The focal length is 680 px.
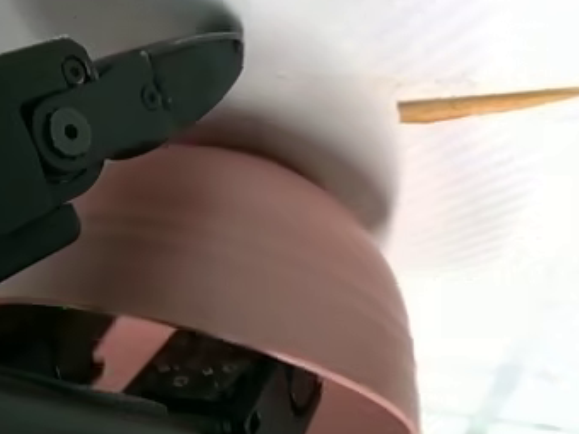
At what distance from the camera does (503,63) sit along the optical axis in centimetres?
14.9

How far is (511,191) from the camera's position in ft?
0.635

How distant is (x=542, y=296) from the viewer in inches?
9.95

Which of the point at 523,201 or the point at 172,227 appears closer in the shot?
the point at 172,227

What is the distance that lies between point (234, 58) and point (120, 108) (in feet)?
0.133

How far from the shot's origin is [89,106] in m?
0.093

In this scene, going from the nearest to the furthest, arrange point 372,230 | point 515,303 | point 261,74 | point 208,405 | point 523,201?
1. point 208,405
2. point 261,74
3. point 523,201
4. point 372,230
5. point 515,303

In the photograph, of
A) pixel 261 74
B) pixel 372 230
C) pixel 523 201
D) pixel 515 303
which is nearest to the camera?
pixel 261 74

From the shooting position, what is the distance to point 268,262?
12.9 centimetres

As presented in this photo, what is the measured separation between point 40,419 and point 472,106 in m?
0.126

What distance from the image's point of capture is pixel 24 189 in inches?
3.32

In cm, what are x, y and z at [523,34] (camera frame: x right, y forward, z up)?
(4.6, 14.1, 3.6)

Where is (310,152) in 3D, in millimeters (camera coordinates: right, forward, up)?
(5, 188, 18)

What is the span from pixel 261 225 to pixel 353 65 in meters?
0.046

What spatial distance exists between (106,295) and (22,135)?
3.9 cm

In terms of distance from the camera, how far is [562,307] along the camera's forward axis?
0.257 m

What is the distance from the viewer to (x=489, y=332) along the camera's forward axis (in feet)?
0.953

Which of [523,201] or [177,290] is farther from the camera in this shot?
[523,201]

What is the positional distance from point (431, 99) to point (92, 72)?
91 millimetres

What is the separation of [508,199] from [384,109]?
53mm

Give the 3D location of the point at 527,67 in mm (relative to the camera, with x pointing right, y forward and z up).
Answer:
(50, 149, 32)

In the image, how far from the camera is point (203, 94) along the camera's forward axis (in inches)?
4.65

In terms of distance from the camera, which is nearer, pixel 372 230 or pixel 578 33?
pixel 578 33
